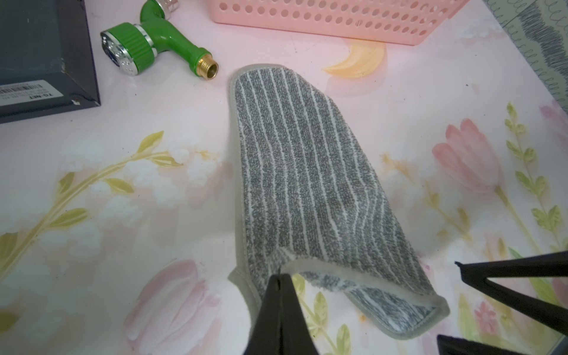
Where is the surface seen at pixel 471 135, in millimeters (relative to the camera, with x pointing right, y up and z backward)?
(270, 50, -282)

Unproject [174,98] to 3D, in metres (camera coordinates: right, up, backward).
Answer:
(-0.116, 0.076, -0.216)

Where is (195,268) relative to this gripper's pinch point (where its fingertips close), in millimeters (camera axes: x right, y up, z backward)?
(-77, -29, -84)

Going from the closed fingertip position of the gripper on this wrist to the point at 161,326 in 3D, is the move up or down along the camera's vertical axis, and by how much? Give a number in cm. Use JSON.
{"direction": "down", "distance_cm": 6.7}

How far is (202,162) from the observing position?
8.03 inches

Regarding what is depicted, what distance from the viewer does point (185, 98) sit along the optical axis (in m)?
0.218

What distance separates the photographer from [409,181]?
244 mm

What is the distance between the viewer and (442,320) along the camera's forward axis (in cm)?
20.8

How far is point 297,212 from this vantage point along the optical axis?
200 mm

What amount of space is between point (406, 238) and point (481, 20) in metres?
0.420

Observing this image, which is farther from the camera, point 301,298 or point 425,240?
point 425,240

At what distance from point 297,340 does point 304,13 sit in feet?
0.978

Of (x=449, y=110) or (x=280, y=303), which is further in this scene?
(x=449, y=110)

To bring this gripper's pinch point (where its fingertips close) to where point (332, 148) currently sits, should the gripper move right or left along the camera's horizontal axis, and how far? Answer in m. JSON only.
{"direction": "right", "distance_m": 0.059}

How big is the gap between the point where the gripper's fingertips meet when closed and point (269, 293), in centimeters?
1.7

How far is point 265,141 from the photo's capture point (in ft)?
0.712

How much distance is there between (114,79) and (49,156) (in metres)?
0.090

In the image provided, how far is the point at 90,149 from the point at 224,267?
0.164m

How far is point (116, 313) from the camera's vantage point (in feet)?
0.527

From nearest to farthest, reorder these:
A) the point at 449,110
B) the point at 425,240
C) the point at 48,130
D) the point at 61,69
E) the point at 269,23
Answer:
the point at 61,69, the point at 48,130, the point at 425,240, the point at 269,23, the point at 449,110

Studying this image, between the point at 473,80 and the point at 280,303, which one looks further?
the point at 473,80

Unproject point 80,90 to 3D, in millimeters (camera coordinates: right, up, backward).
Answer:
(-180, 69, -178)

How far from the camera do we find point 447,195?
0.249 metres

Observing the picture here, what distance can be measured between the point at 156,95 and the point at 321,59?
205 mm

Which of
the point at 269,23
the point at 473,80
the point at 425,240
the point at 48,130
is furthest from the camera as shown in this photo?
the point at 473,80

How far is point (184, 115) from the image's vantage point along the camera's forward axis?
0.213 m

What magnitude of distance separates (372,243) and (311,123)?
139 millimetres
